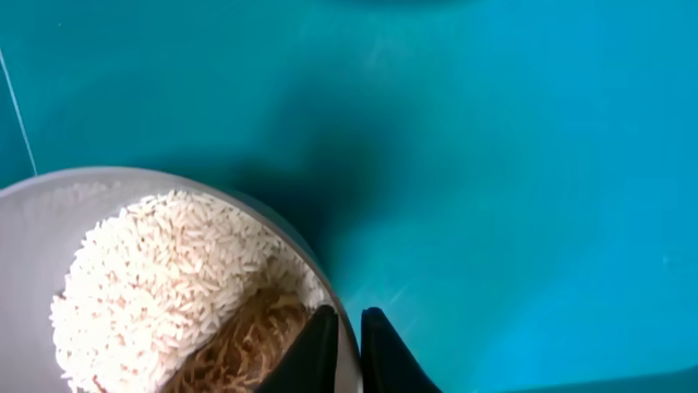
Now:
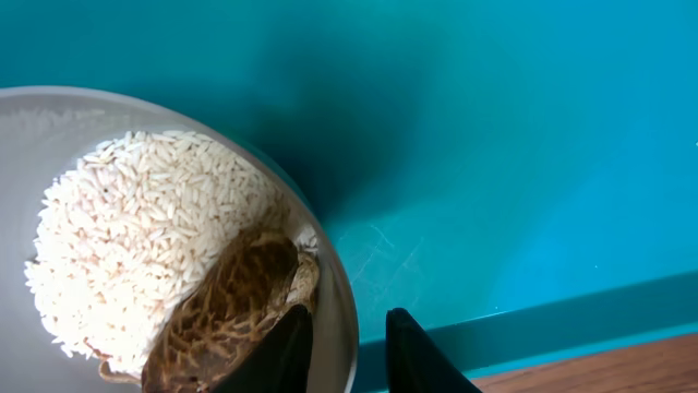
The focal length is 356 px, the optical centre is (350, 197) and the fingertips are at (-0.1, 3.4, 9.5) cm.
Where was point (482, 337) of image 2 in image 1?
out of view
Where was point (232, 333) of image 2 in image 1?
[240, 388]
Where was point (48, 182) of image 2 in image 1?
[91, 226]
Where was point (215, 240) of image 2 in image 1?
[235, 296]
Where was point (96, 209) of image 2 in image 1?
[130, 255]
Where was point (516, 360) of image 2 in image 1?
out of view
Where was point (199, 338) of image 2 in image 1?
[208, 389]
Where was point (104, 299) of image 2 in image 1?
[123, 341]
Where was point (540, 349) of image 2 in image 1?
out of view
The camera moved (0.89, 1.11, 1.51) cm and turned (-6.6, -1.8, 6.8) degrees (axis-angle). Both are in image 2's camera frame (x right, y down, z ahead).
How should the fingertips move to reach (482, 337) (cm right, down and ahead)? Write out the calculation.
In image 1: out of view, so can't triangulate
Depth ~ 13.0 cm
Right of the camera = (x - centre x) * depth / focal length = (482 - 350) * 13.0 / 356 = 4.8 cm
Down from the camera = (y - centre y) * depth / focal length = (337 - 197) * 13.0 / 356 = 5.1 cm
Offset = (right, down, depth) - fingertips = (4.8, 5.1, 13.0) - (-0.1, 3.4, 9.5) = (4.9, 1.7, 3.5) cm
If I closed now, would that point be between the fingertips? no
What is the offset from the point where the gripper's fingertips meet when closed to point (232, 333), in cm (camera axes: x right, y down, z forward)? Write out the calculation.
In image 1: (240, 388)
Lens distortion: small
With the camera's turn undone = (240, 388) rotated by (6.6, 1.8, -6.8) degrees = (277, 347)
Shift in x = 277 - 232 = 45 px
Pixels from centre = 277 - 350 = -73 px
Depth = (focal length * move right - pixels from centre * move ahead) / shift = (356 * 0.89 - (-73) * 1.51) / 45 = (316.84 - (-110.23)) / 45 = 427.07 / 45 = 9.5 cm
Right of the camera = (x - centre x) * depth / focal length = (232 - 350) * 9.5 / 356 = -3.1 cm
Down from the camera = (y - centre y) * depth / focal length = (333 - 197) * 9.5 / 356 = 3.6 cm
Offset = (right, down, depth) - fingertips = (-3.1, 3.6, 9.5) - (-0.1, 3.4, 9.5) = (-3.0, 0.2, 0.0) cm
If I closed now, would that point be between the fingertips? maybe
